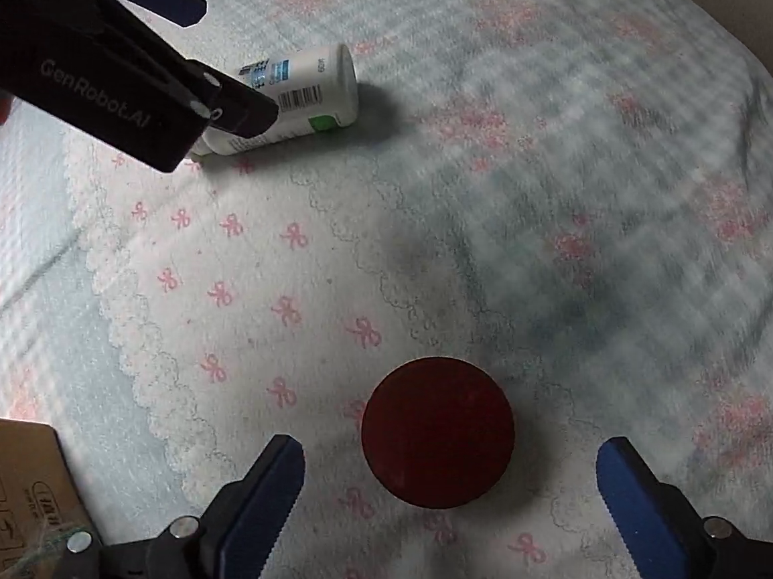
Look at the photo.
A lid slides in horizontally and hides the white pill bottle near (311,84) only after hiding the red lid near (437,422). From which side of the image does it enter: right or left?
right
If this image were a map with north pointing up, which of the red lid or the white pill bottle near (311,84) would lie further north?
the white pill bottle
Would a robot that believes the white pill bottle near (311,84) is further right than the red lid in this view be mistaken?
yes
